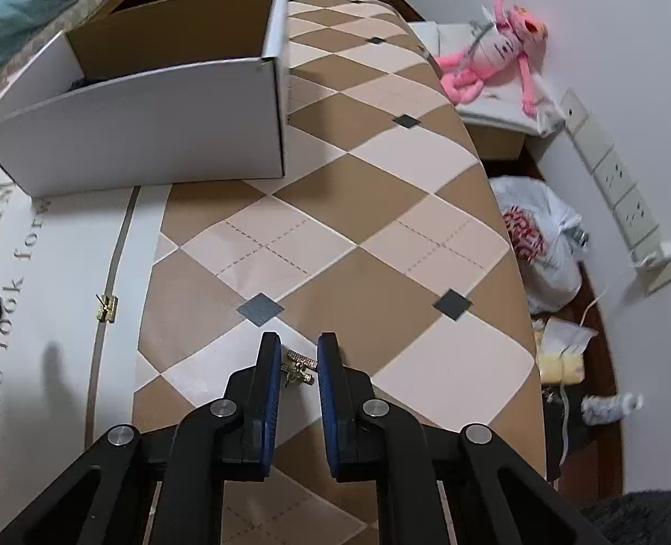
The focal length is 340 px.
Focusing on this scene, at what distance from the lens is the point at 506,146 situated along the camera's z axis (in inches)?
26.37

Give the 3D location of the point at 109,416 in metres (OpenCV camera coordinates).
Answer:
(-0.094, 0.063, 0.109)

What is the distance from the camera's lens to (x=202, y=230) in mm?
151

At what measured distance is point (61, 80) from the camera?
15.5cm

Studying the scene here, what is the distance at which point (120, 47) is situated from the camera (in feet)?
0.557

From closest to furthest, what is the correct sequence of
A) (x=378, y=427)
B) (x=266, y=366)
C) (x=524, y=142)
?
1. (x=378, y=427)
2. (x=266, y=366)
3. (x=524, y=142)

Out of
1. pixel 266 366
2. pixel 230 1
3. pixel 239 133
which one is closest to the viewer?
pixel 266 366

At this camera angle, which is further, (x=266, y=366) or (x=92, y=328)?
(x=92, y=328)

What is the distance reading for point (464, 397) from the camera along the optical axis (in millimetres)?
126

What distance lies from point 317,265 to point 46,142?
0.511 feet

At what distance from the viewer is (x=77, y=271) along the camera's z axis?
136mm

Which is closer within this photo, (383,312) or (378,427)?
(378,427)

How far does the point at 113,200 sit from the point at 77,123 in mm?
54

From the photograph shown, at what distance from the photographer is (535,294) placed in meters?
0.572

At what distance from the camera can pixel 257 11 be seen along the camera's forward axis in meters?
0.170

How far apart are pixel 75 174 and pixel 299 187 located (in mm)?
130

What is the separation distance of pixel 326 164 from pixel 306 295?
7.6 centimetres

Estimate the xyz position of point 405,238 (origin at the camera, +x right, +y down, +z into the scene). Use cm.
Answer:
(3.3, -1.6, 15.6)

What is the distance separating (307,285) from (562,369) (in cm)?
57.6

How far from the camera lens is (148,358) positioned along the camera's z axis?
0.123 m

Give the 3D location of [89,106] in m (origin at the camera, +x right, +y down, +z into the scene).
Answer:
(-0.106, -0.073, 0.104)

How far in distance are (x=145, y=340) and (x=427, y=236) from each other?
13.8cm

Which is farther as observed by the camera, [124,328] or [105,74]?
[105,74]
